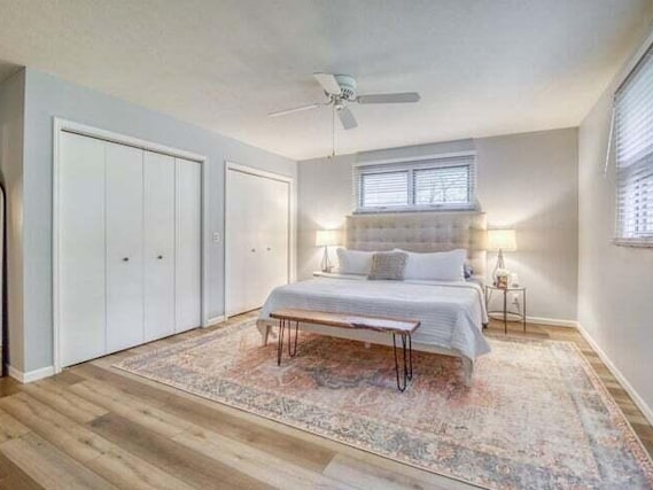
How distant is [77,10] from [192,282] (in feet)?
9.51

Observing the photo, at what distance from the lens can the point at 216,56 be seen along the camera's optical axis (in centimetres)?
258

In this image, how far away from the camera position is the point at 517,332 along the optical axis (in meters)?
4.23

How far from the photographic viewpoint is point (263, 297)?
5.52 m

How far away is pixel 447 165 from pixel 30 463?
17.0 feet

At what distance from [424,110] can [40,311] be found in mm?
4081

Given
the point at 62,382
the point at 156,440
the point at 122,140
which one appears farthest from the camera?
the point at 122,140

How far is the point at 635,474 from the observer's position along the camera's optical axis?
5.69ft

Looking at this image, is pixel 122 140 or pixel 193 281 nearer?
pixel 122 140

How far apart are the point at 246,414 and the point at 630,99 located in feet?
11.7

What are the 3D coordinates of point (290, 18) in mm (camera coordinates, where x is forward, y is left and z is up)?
(2138, 224, 1394)

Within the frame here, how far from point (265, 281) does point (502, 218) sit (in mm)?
3554

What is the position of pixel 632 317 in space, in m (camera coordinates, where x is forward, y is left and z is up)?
(2.60, -2.21, -0.52)

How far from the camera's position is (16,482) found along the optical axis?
1610 millimetres

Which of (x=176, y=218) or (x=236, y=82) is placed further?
(x=176, y=218)

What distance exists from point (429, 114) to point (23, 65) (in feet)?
12.3

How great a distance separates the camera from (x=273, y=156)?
5568 millimetres

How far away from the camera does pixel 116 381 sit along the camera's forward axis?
2.73 metres

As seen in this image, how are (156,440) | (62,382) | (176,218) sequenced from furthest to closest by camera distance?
(176,218), (62,382), (156,440)

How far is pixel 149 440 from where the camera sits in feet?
6.45

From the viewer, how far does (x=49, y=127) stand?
2825 mm

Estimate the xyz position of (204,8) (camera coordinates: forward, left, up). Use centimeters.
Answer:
(203, 72, 140)
